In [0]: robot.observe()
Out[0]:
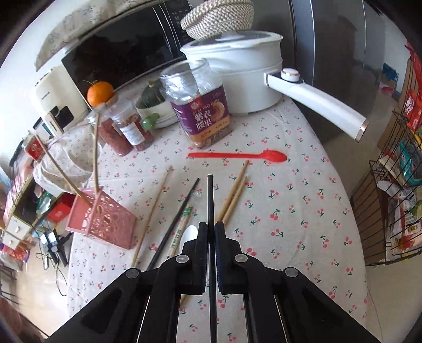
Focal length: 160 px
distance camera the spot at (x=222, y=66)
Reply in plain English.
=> It's 24.2 centimeters away.
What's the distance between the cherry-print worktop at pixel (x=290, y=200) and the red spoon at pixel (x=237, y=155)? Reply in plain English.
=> roughly 12.6 centimeters
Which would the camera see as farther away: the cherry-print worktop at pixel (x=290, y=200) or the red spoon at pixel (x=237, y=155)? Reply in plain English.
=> That would be the red spoon.
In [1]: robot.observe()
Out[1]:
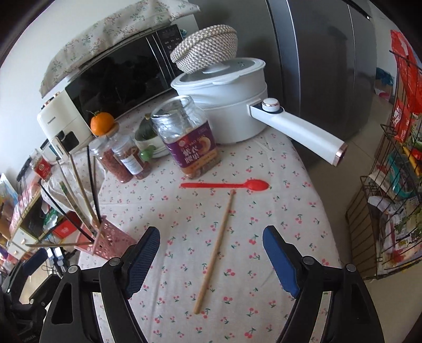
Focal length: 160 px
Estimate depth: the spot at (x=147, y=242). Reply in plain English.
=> It's about 9.1 centimeters away.
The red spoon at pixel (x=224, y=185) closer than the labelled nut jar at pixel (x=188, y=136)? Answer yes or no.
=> no
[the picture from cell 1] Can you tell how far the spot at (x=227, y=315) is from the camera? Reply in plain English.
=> 18.1 centimeters, roughly.
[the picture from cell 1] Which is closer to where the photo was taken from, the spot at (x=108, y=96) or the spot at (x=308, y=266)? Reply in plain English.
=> I'd say the spot at (x=308, y=266).
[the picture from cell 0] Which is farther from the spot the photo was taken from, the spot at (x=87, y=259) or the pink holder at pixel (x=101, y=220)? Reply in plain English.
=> The spot at (x=87, y=259), I'd say.
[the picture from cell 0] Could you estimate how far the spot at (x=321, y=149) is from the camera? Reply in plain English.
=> I'd say 25.8 centimeters.
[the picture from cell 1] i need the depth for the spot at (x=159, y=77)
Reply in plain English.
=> About 45.4 centimeters from the camera.
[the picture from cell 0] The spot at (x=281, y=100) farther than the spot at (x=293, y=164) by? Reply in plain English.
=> Looks like 9.7 centimeters.
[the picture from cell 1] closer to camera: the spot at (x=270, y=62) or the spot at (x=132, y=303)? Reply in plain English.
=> Going with the spot at (x=132, y=303).
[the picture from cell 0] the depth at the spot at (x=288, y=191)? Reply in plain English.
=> I'd estimate 23.5 centimeters.
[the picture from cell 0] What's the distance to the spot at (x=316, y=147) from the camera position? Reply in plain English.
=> Close to 26.2 centimeters.
